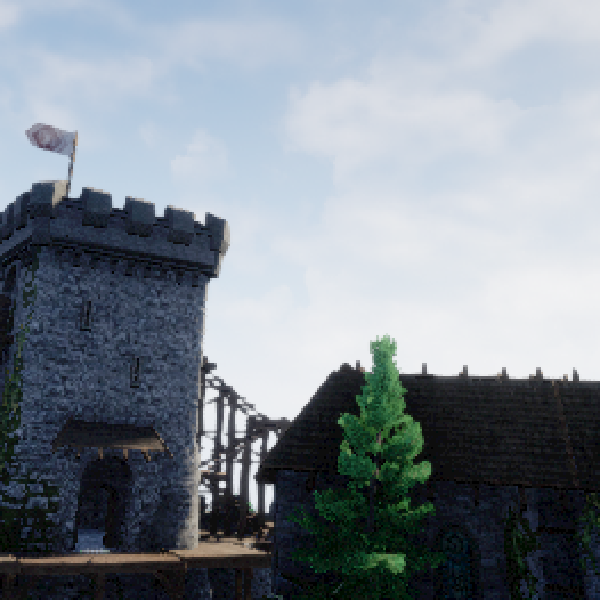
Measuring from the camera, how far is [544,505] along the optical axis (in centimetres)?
2451

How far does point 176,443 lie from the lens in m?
40.0

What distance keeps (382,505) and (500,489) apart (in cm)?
385

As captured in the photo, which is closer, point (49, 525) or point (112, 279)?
point (49, 525)

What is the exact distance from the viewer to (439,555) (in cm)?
2318

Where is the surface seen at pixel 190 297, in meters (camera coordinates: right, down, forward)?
(-6.33, -0.36, 41.42)

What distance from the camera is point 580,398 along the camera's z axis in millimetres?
25974

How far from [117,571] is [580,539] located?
19913mm

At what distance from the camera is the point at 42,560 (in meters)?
33.6

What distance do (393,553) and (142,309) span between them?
21.3 meters

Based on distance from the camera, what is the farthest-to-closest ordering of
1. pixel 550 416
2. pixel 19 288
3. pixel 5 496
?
pixel 19 288
pixel 5 496
pixel 550 416

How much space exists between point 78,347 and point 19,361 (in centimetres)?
292

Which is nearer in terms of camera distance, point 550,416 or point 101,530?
point 550,416

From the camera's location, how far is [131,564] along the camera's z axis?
1376 inches

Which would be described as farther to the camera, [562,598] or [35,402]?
[35,402]

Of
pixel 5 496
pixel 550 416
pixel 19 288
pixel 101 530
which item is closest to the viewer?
pixel 550 416

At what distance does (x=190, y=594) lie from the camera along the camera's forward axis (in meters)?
38.8

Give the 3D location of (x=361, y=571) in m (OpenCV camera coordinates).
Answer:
(1.41, 6.70, 21.07)

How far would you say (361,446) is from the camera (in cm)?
2216

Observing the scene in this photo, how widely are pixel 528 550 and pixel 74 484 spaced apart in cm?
2138

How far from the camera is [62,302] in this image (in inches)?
1457

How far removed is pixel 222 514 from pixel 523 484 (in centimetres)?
2857

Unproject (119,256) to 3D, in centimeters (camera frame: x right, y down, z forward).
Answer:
(-979, -245, 3871)
